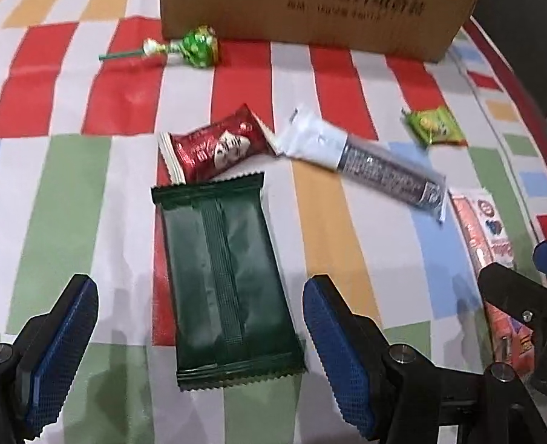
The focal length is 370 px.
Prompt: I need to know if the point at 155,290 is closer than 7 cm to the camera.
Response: no

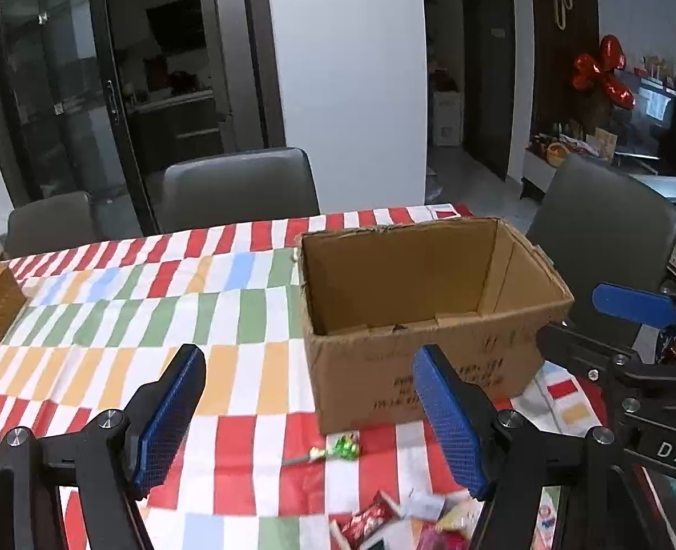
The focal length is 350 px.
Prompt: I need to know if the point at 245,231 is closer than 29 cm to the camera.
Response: no

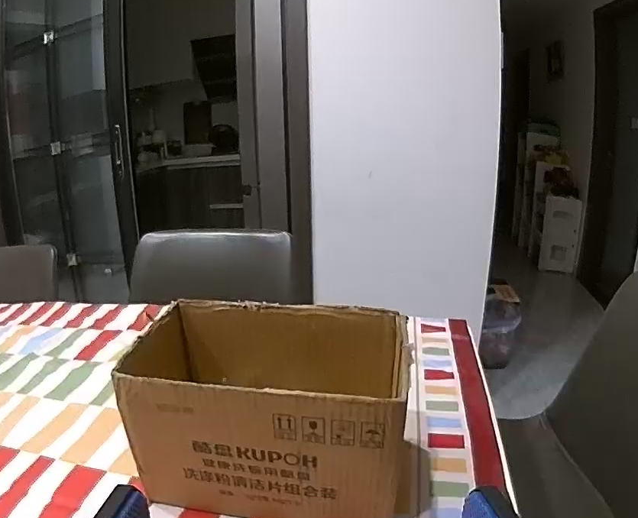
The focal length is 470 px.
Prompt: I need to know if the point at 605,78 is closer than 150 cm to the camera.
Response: no

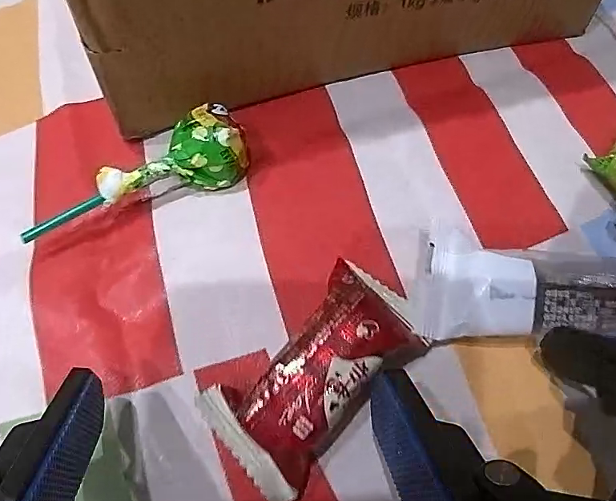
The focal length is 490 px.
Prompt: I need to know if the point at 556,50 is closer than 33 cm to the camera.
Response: yes

